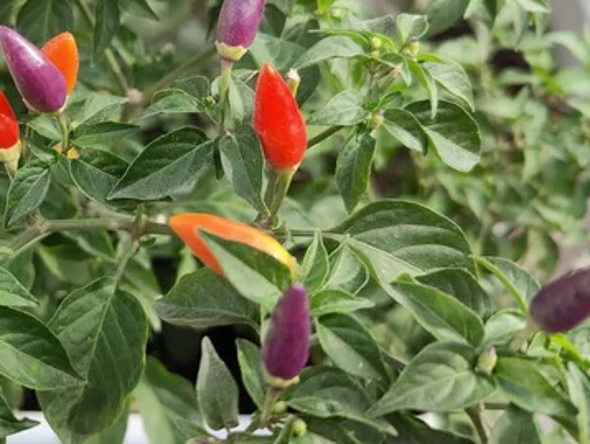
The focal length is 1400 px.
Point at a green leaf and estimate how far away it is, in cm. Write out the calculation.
Pixel: (437, 382)
Edge pixels: (369, 410), (473, 368)
Span in the image = √((473 − 369)² + (410 − 368)²) = 112 px
True span ≈ 2.4 cm
Depth = focal length × true span / span in the image = 1400 × 2.4 / 112 = 30.0 cm
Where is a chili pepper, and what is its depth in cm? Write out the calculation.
Pixel: (229, 233)
Edge pixels: (168, 223), (294, 258)
Span in the image = √((294 − 168)² + (258 − 223)²) = 131 px
True span ≈ 3.1 cm
Depth = focal length × true span / span in the image = 1400 × 3.1 / 131 = 33.1 cm
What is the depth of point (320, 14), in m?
0.424
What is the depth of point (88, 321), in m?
0.369
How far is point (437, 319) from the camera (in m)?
0.312
